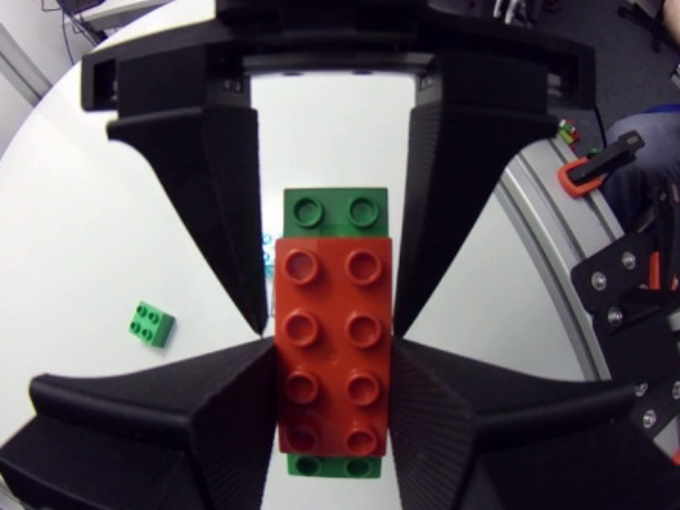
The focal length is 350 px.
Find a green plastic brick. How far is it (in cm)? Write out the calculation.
Position in the image: (326, 212)
Edges: (284, 212), (386, 212)
Apparent size = 386 - 284 = 102 px
Physical size ≈ 3.0 cm
Distance = focal length * physical size / apparent size = 350 * 3.0 / 102 = 10.3 cm
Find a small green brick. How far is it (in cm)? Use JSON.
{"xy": [307, 466], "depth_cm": 9.1}
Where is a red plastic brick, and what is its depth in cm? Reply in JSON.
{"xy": [331, 268], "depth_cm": 8.9}
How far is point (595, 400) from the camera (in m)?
0.035
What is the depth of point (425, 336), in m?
0.250
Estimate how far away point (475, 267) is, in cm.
26.3
